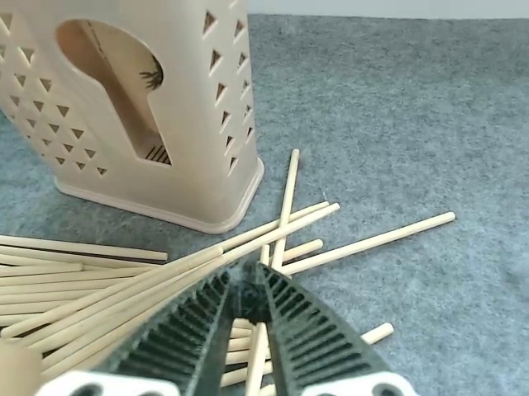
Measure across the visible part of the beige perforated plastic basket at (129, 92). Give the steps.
Actual span ≈ 13.8 cm
Opposite edges: (7, 116), (253, 116)
Apparent span = 253 − 7 = 246 px
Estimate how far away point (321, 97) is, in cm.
31.8
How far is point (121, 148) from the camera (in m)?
0.199
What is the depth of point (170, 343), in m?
0.083
